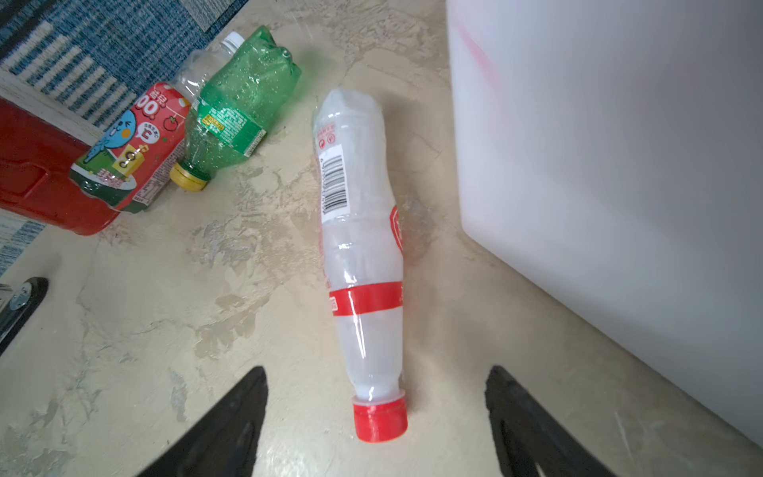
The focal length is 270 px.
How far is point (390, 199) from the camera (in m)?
0.17
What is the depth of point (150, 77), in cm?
40.7
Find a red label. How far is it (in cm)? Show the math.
Position in the image: (377, 297)
Endpoints: (331, 304), (402, 294)
Size in the image = sqrt((402 - 331)^2 + (304 - 294)^2) = 72 px
Actual size: about 4.3 cm
Distance from the camera = focal length * actual size / size in the image = 270 * 4.3 / 72 = 16.1 cm
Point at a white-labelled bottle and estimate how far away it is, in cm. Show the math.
Position in the image: (359, 211)
Endpoints: (324, 268), (402, 261)
Size in the image = sqrt((402 - 324)^2 + (268 - 261)^2) = 78 px
Actual size: about 4.8 cm
Distance from the camera = focal length * actual size / size in the image = 270 * 4.8 / 78 = 16.6 cm
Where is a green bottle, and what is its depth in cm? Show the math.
Position in the image: (242, 98)
Endpoints: (180, 186), (280, 46)
Size in the image = sqrt((280 - 180)^2 + (186 - 46)^2) = 172 px
Actual size: about 15.8 cm
Distance from the camera = focal length * actual size / size in the image = 270 * 15.8 / 172 = 24.8 cm
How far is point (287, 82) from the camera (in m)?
0.26
